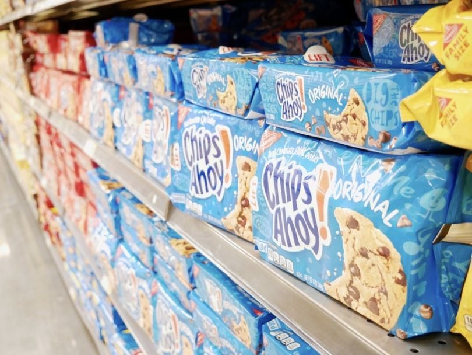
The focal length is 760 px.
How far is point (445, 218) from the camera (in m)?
0.625
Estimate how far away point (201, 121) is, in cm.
95.7
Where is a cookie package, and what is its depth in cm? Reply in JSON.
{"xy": [358, 225], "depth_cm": 67.1}
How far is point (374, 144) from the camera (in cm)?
65.5
